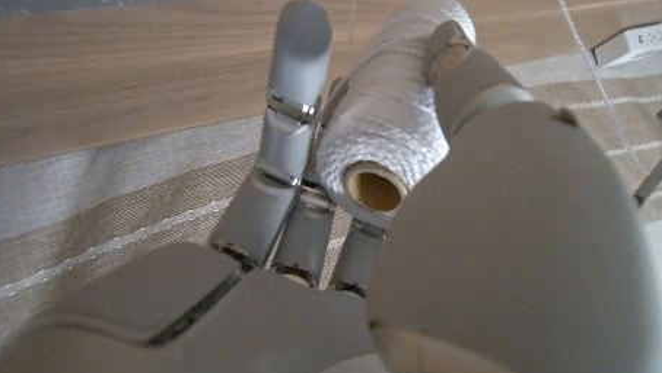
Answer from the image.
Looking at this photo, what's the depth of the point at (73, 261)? I'd say 43.1 centimetres.
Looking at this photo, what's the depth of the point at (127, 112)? I'd say 40.1 centimetres.
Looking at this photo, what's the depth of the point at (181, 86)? I'd say 37.8 centimetres.
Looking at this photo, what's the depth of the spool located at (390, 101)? I'd say 10.3 centimetres.
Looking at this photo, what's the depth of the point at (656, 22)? I'd say 61.0 centimetres.
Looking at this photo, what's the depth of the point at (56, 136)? I'd say 40.7 centimetres.
